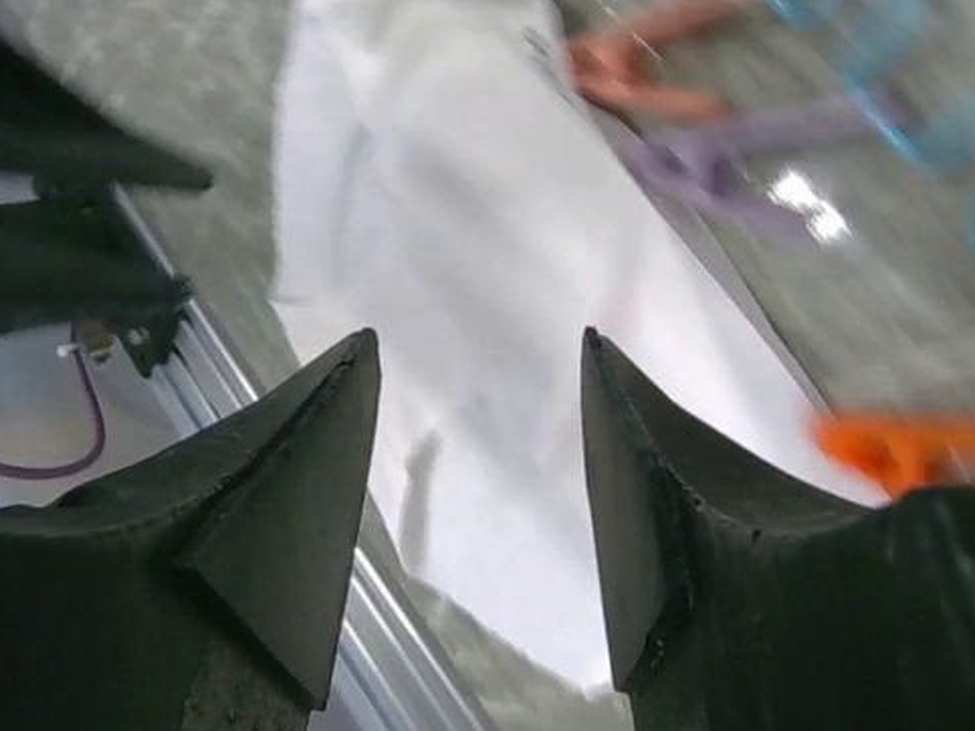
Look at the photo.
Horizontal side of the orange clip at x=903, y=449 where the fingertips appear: left
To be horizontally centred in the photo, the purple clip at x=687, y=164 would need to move left.
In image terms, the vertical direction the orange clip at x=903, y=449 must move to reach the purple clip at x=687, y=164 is up.
